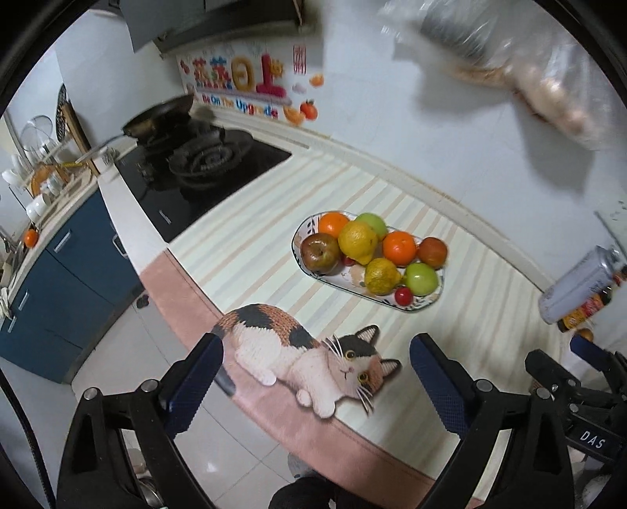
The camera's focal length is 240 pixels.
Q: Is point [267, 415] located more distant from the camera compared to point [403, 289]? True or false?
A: False
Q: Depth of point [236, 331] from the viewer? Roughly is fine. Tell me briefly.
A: 14 inches, roughly.
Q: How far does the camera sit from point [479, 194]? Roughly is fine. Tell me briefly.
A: Maybe 16 inches.
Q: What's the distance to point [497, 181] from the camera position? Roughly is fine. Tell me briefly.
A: Close to 14 inches.
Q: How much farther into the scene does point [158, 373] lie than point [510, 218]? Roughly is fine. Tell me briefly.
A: About 23 inches further away.
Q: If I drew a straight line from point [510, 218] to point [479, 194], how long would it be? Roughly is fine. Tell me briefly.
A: Looks like 3 inches.
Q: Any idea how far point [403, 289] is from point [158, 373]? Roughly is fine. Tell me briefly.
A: roughly 50 inches
